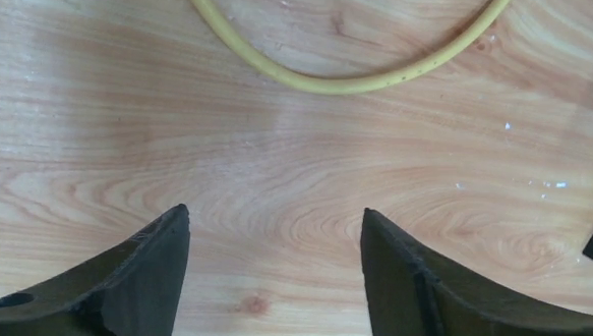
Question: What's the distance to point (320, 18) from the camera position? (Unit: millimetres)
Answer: 173

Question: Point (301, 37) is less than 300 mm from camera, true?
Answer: yes

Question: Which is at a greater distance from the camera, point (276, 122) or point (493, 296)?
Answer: point (276, 122)

